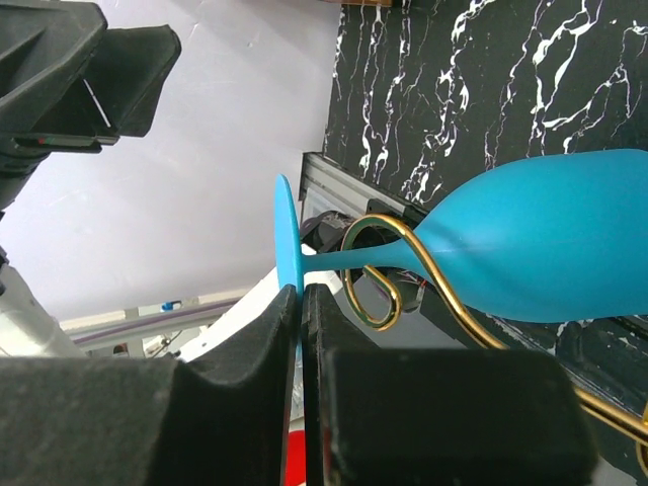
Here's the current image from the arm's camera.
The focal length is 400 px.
Q1. The point at (258,171) — depth, in cm? Format: JSON
A1. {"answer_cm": 71.5}

Q2. Camera-to-point at (81,334) range, in cm? Format: JSON
A2. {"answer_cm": 65.2}

Q3. Depth to the point at (493,77), please. Measure in cm. Format: JSON
A3. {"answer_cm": 39.7}

Q4. Tell me how far into the scene the point at (55,237) sits, measured from the camera. Measure in cm. Format: JSON
A4. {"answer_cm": 59.5}

Q5. How far off is the point at (88,70) from whoever took this picture, in cm? Format: JSON
A5. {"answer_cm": 23.5}

Q6. Estimate how far the point at (81,334) lies from the point at (281,329) in the physical scene. Measure in cm. Format: JSON
A6. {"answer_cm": 68.3}

Q7. How much distance separates the camera from the point at (476,344), in cm? Format: JSON
A7. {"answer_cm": 45.9}

Q8. How far from the point at (88,70) is the point at (493,77), in cm? Format: JSON
A8. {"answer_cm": 35.6}

